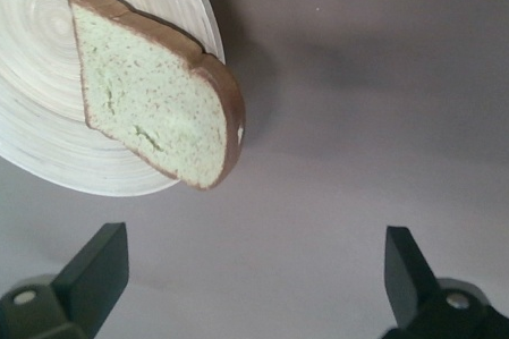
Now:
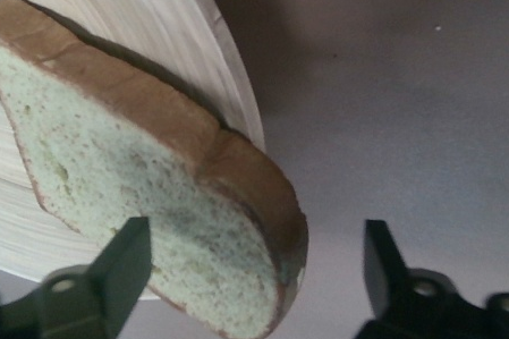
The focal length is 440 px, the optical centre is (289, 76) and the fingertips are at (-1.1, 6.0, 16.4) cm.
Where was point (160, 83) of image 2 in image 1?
[173, 30]
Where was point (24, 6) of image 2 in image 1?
out of view
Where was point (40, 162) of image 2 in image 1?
[95, 87]
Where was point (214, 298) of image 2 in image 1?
[194, 157]
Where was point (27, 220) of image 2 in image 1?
[71, 144]
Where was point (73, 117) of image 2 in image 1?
[125, 48]
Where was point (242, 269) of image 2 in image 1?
[209, 126]
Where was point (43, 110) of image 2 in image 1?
[106, 48]
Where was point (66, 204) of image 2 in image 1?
[107, 116]
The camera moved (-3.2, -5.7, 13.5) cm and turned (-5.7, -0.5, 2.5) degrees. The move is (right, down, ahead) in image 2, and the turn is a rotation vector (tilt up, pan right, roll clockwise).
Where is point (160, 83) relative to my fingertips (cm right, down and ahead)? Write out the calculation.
Match in image 1: (173, 30)
Lens distortion: small
Without the rotation = (173, 30) rotated by (5.7, 0.5, -2.5) degrees = (173, -10)
Disparity in y = -10 - 83 = -93 px
Pixels from centre = -10 - 76 = -86 px
Depth = (focal length * move down - pixels from centre * move ahead) / disparity = (440 * (-5.7) - (-86) * 13.5) / (-93) = (-2508 - (-1161)) / (-93) = -1347 / (-93) = 14.5 cm
Right of the camera = (x - centre x) * depth / focal length = (160 - 289) * 14.5 / 440 = -4.3 cm
Down from the camera = (y - centre y) * depth / focal length = (83 - 76) * 14.5 / 440 = 0.2 cm
From the fingertips = (right, down, depth) - fingertips = (-4.3, 0.2, 14.5) - (-1.1, 6.0, 16.4) = (-3.2, -5.8, -1.9) cm
Between the fingers? no
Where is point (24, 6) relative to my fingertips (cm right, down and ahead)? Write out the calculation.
Match in image 1: out of view, so can't triangulate
Depth ≈ 16.6 cm
Right of the camera = (x - centre x) * depth / focal length = (24 - 289) * 16.6 / 440 = -10.0 cm
Down from the camera = (y - centre y) * depth / focal length = (6 - 76) * 16.6 / 440 = -2.6 cm
From the fingertips = (right, down, depth) - fingertips = (-10.0, -2.6, 16.6) - (-1.1, 6.0, 16.4) = (-8.9, -8.6, 0.2) cm
Between the fingers? no
